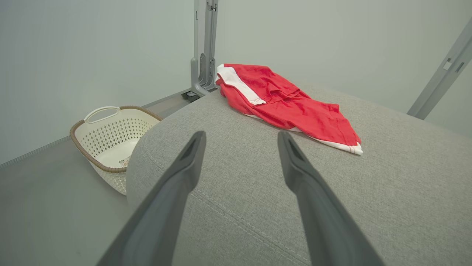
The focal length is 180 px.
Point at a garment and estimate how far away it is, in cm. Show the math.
Pixel: (261, 94)
Edges: (217, 75), (351, 127)
Size in pixels = √((351 - 217)² + (127 - 75)²) = 144 px
Actual size ≈ 27.4 cm
Distance = focal length × actual size / size in pixels = 180 × 27.4 / 144 = 34.2 cm
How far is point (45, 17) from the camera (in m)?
0.44
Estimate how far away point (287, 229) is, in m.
0.19
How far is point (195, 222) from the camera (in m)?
0.21
